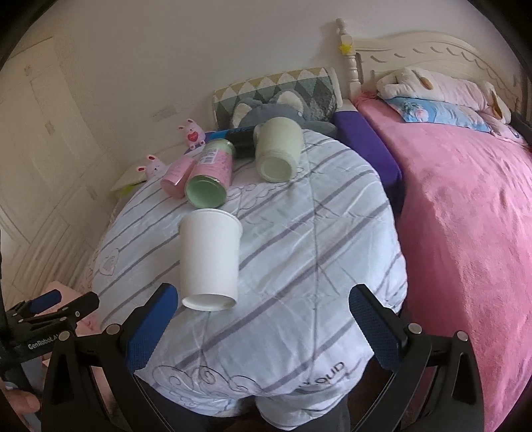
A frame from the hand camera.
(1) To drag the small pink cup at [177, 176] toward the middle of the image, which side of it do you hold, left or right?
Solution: right
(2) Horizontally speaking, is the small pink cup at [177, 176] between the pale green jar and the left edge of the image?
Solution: yes
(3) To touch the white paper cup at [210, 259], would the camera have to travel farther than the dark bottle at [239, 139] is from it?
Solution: no
